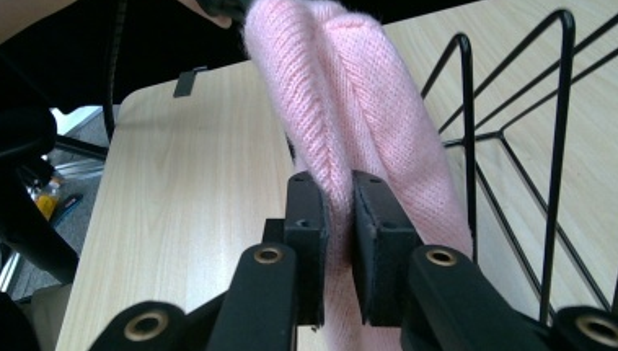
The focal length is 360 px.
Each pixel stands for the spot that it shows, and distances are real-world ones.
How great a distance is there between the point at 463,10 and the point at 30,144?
50.9 centimetres

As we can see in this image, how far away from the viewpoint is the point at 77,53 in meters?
1.09

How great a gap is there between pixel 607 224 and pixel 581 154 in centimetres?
6.2

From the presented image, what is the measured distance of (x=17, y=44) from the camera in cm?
105.4

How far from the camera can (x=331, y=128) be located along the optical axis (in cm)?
9.6

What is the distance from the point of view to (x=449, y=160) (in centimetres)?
30.2

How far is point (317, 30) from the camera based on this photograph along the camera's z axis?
0.424ft

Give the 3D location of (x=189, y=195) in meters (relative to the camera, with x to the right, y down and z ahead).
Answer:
(-0.113, 0.019, 0.333)

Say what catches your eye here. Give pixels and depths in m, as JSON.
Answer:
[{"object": "cloth", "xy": [361, 100], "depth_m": 0.119}]

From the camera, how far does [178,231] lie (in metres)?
0.31

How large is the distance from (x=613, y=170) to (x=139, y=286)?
14.98 inches

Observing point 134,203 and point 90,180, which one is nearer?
point 134,203

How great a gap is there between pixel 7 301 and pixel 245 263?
0.50 meters

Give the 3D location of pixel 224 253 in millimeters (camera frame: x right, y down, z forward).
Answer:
(-70, 64, 290)

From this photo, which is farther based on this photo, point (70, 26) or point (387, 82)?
point (70, 26)

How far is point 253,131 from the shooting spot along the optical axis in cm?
36.7

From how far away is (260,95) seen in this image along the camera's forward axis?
39.9 cm

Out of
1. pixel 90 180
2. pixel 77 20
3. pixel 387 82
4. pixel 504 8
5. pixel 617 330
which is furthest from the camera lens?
pixel 90 180
